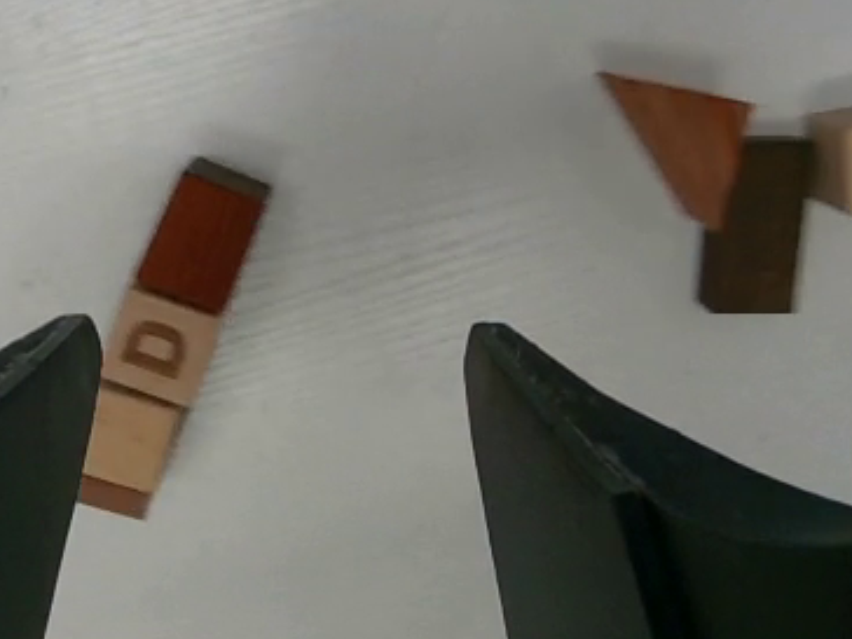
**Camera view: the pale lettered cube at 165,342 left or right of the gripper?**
The pale lettered cube at 165,342? left.

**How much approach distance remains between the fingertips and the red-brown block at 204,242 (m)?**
0.095 m.

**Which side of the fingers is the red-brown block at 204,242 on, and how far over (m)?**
Something like 0.029 m to the left.

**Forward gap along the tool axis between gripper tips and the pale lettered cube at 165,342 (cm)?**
That'd be 6.6 cm.

